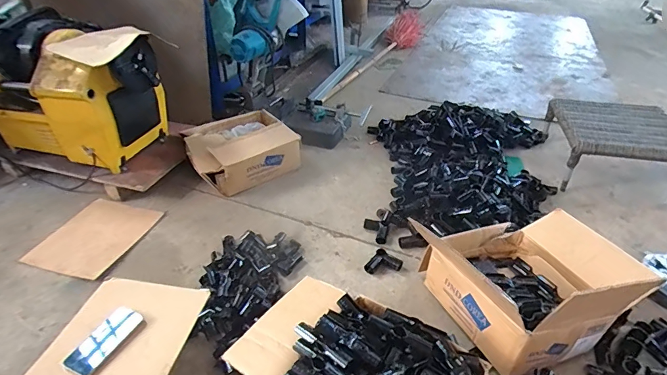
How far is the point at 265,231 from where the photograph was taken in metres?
1.22

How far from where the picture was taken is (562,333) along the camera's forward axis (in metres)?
0.79

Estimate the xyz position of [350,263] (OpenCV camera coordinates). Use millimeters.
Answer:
(50, 221, 1158)

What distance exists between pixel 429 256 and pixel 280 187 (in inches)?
24.11

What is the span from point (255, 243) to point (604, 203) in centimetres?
122.0

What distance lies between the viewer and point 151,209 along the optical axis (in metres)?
1.38

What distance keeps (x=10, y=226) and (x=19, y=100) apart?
421 mm

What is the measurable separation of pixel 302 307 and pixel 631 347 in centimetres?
78.5

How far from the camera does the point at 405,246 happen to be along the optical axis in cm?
120.5

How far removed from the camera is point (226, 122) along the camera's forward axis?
1.57 metres

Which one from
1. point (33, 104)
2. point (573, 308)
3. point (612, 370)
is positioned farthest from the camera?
point (33, 104)

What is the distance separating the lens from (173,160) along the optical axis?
4.670 feet

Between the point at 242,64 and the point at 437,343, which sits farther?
the point at 242,64

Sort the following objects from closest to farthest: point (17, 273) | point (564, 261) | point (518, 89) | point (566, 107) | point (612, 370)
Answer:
point (612, 370) → point (564, 261) → point (17, 273) → point (566, 107) → point (518, 89)

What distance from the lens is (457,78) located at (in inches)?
92.96

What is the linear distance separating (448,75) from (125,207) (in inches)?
74.55

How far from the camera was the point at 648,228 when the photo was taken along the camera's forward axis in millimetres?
1297

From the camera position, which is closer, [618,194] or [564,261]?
[564,261]

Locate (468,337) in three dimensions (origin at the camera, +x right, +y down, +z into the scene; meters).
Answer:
(0.323, 0.359, 0.935)

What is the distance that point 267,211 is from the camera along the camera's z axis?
4.246 ft

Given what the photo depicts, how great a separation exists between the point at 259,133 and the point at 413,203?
2.029ft

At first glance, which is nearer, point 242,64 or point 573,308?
point 573,308

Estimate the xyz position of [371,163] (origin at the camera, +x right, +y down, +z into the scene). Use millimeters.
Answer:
(153, -96, 1582)
